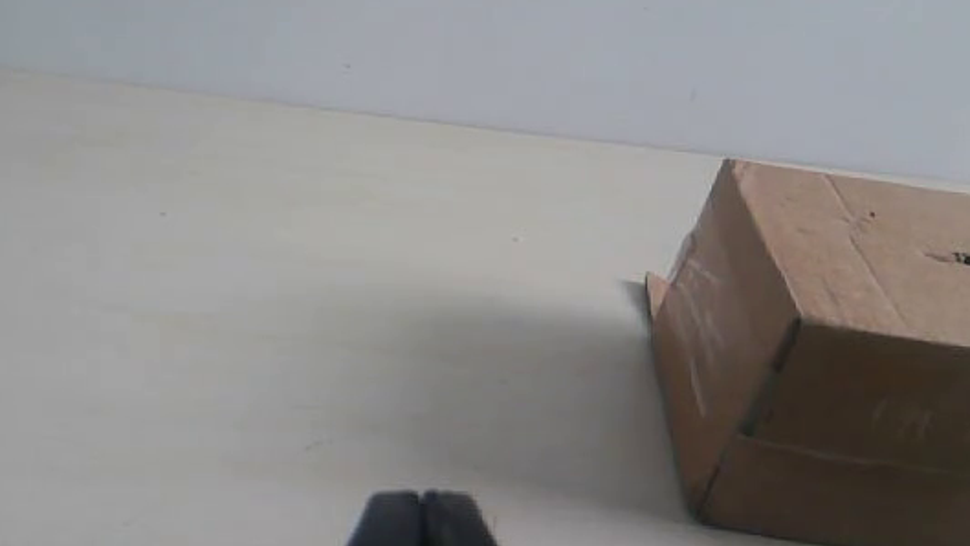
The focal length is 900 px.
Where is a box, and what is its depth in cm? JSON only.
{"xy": [838, 371], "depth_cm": 31.8}
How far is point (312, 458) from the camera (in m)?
0.37
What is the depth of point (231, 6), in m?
0.62
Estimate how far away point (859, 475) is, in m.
0.34
